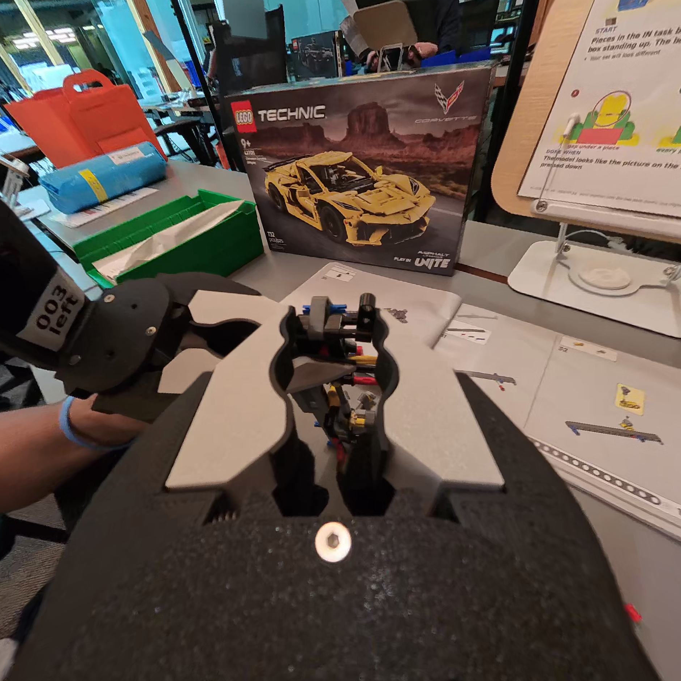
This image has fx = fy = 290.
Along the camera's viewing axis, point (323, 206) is twenty inches out.
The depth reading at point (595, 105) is twelve inches.
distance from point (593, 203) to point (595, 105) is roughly four inches
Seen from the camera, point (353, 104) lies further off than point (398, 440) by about twelve inches.
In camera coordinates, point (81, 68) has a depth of one hundred eighty-seven inches.
